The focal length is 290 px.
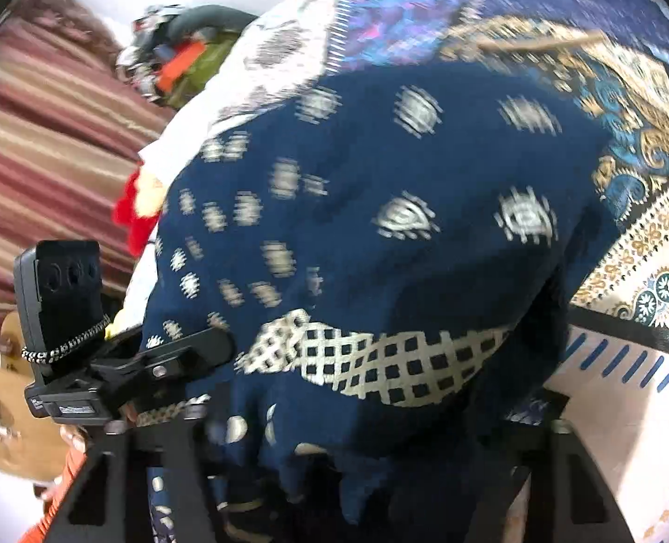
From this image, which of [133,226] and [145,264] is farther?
[133,226]

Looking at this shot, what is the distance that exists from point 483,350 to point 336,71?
34.3 centimetres

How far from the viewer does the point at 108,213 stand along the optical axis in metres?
1.304

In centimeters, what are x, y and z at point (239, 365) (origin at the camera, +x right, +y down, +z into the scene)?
(-4.4, 4.3, 12.0)

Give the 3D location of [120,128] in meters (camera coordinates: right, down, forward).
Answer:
(-1.322, -0.896, 1.225)

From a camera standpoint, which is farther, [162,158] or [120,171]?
[120,171]

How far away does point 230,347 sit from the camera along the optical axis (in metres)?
0.121

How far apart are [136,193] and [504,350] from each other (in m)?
0.696

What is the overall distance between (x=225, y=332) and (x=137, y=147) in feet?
6.199

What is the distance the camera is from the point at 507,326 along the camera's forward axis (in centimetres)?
7.0

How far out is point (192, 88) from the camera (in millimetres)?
1126

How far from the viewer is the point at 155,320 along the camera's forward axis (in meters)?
0.139

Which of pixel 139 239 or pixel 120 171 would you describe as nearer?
pixel 139 239

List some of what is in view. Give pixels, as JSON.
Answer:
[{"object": "patterned bedspread", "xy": [638, 161]}]

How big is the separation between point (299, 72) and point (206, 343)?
1.178ft

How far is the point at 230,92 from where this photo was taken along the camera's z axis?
47.4 centimetres

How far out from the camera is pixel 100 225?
1.293m

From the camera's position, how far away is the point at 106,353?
148 mm
